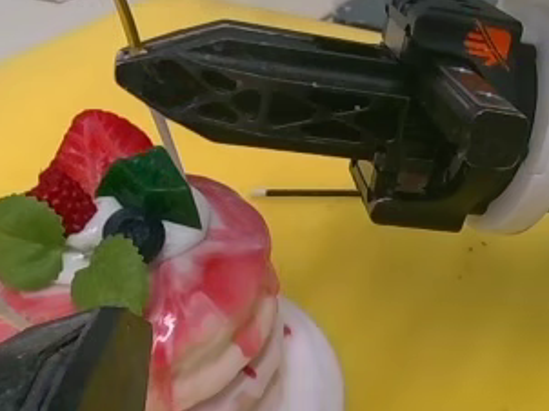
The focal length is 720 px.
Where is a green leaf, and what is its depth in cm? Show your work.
Position in the image: (22, 233)
Endpoints: (23, 195), (23, 290)
Apparent size = 290 - 195 = 95 px
Physical size ~ 2.3 cm
Distance from the camera = focal length * physical size / apparent size = 720 * 2.3 / 95 = 17.4 cm
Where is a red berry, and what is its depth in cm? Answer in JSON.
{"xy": [59, 191], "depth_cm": 17.9}
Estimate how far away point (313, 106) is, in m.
0.19
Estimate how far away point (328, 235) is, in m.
0.31
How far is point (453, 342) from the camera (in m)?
0.26
